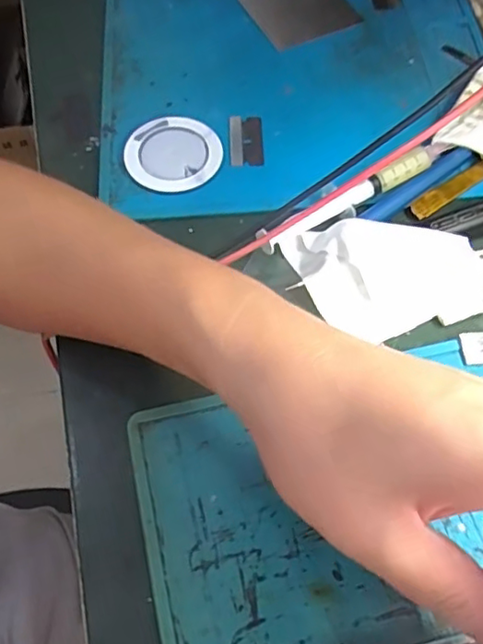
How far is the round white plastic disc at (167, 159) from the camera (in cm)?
35.0
